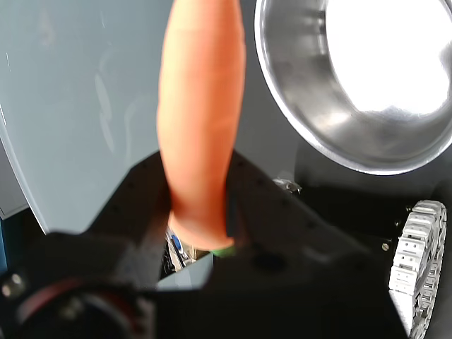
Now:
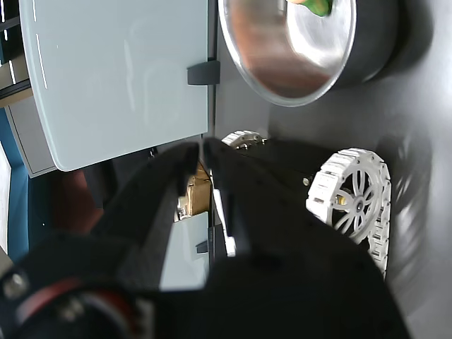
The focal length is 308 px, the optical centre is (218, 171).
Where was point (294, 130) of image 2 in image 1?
[333, 175]
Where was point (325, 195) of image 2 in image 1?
[415, 262]
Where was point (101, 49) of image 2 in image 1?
[84, 94]
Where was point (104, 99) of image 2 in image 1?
[94, 155]
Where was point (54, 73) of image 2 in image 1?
[30, 130]
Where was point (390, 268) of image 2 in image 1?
[440, 296]
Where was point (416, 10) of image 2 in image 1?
out of view
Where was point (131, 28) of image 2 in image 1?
[118, 64]
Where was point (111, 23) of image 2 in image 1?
[94, 60]
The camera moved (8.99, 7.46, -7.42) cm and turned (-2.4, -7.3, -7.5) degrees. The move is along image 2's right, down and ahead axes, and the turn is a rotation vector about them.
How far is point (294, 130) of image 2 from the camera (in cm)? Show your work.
In image 1: (333, 175)
Lens distortion: too large to triangulate
Depth ≈ 44.5 cm
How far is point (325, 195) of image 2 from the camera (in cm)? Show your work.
In image 1: (415, 262)
Lens distortion: too large to triangulate
Depth ≈ 26.8 cm
